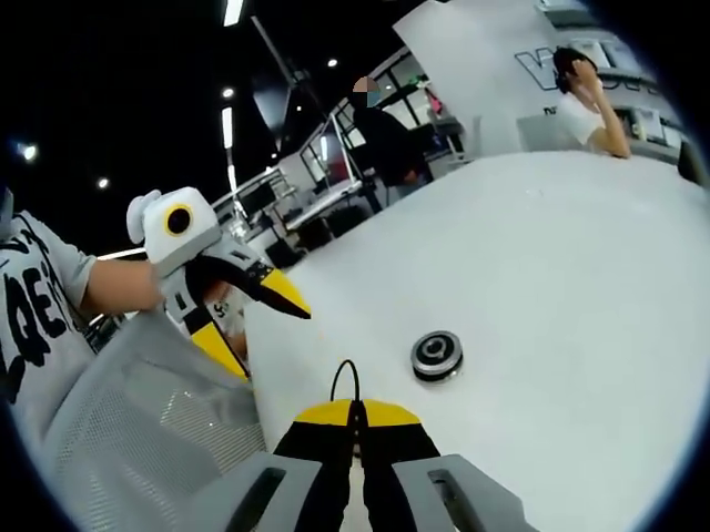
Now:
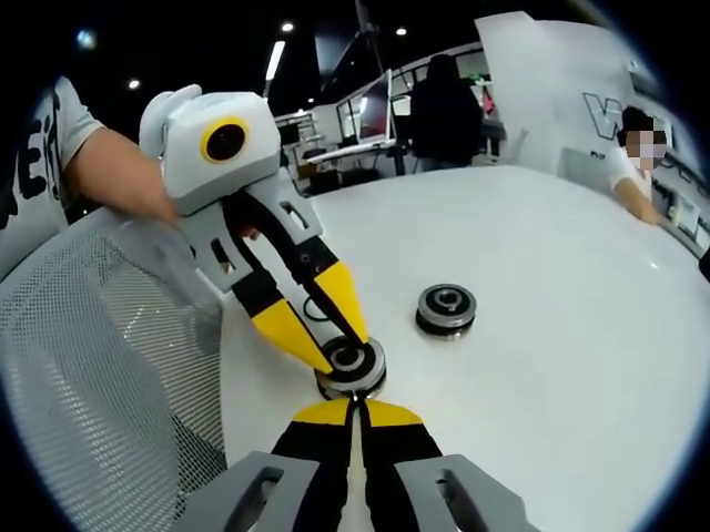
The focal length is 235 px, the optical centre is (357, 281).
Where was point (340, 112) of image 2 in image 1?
[304, 158]
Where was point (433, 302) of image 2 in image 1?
[423, 356]
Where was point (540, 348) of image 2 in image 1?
[531, 360]
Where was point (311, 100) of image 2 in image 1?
[274, 155]
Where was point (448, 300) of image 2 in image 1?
[435, 350]
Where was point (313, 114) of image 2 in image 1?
[280, 168]
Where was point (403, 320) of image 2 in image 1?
[401, 369]
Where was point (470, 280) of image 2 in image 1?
[457, 315]
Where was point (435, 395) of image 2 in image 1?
[441, 430]
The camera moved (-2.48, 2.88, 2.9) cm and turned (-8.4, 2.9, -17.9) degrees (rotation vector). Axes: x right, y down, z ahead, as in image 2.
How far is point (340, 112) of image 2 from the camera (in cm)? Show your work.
Match in image 1: (304, 158)
Lens distortion: too large to triangulate
Depth ≈ 387.0 cm
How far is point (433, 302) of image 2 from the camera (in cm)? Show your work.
Match in image 1: (423, 356)
Lens distortion: small
Without the rotation = (423, 356) rotated by (8.4, -2.9, 17.9) degrees = (389, 333)
Shift in x = 389 - 433 = -44 px
Pixels from centre = 389 - 357 = 32 px
Depth = (focal length · move right - pixels from centre · move ahead) / shift = (235 · (-2.48) - 32 · 2.9) / (-44) = (-582.8 - 92.8) / (-44) = -675.6 / (-44) = 15.4 cm
